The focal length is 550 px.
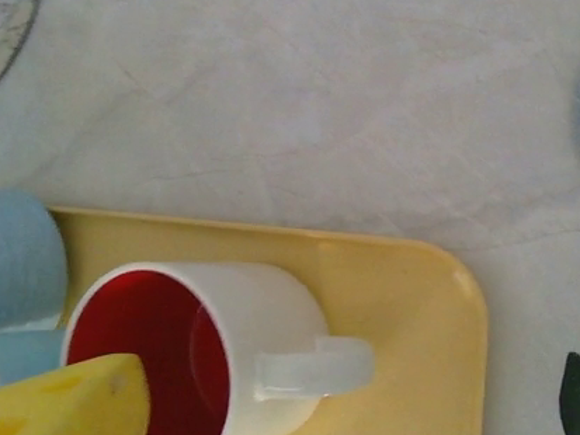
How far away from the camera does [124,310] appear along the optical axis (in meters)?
0.25

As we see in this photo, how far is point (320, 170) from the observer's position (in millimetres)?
277

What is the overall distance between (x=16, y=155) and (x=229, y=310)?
26.9 cm

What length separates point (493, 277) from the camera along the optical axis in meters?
0.23

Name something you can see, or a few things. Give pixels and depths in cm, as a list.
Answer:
- red-lined cup [205,376]: 28.5 cm
- tray [423,411]: 23.7 cm

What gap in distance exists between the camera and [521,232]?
0.740ft

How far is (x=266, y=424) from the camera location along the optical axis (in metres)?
0.21

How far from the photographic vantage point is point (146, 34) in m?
0.35

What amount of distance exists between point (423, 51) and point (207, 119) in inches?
5.08

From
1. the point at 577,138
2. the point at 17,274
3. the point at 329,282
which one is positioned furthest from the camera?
the point at 17,274

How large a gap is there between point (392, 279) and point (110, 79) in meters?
0.23

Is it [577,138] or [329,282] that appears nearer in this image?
[577,138]

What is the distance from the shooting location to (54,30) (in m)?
0.40

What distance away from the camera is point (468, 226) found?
237 mm

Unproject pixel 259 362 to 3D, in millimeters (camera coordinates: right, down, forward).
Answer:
(-10, 50, 199)

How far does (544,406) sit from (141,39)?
302 millimetres

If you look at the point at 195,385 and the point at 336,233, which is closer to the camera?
the point at 336,233

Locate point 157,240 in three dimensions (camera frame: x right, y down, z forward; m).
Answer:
(-0.073, 0.012, 0.318)
